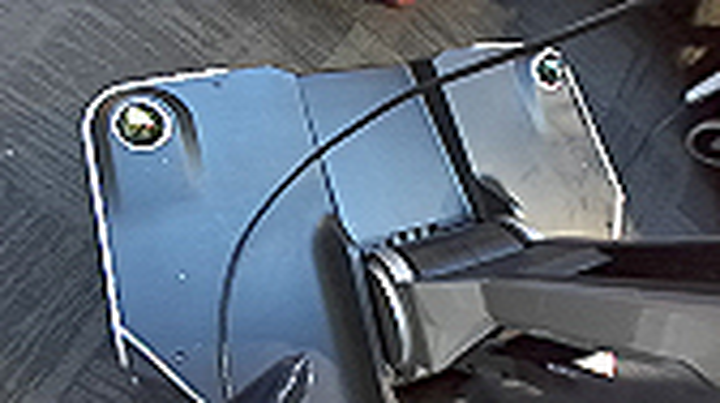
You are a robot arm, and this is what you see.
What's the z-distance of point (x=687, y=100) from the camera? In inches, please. 42.4 in.
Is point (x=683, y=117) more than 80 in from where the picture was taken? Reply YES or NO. NO.
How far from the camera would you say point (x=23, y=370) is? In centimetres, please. 55.9 cm.
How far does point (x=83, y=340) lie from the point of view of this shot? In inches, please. 23.1 in.
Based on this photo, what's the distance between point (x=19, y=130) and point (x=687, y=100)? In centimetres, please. 155.1 cm.
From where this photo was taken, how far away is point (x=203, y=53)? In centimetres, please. 68.5 cm.
